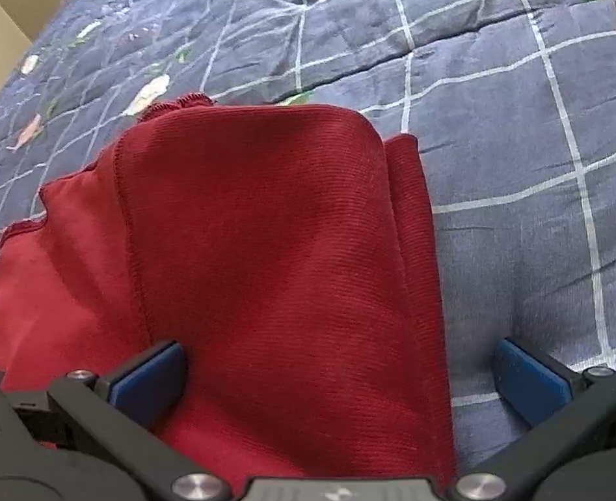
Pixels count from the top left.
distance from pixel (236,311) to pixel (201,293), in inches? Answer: The distance from pixel (236,311) to pixel (201,293) is 0.7 in.
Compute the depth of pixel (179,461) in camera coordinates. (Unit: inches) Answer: Measured from the camera, pixel (179,461) is 2.5 in away.
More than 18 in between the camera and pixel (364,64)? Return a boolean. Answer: false
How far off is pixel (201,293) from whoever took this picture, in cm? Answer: In camera coordinates, pixel (201,293) has a depth of 15.4 cm.
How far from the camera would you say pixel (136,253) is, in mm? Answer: Looking through the camera, pixel (136,253) is about 172 mm away.
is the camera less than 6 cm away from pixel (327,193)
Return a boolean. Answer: false
